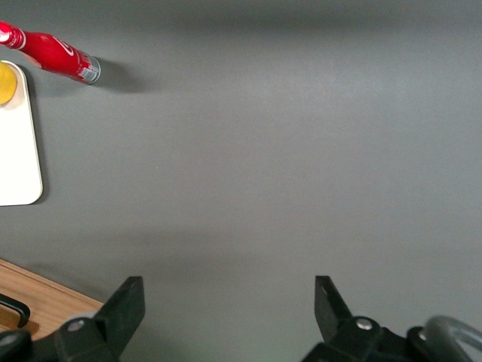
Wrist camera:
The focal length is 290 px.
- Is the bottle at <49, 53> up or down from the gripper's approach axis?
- You'd move up.
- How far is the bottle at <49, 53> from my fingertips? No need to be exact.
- Distance is 42cm.
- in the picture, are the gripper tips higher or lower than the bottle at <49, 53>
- In the picture, the gripper tips appear lower than the bottle at <49, 53>.
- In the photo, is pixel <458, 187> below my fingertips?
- No.
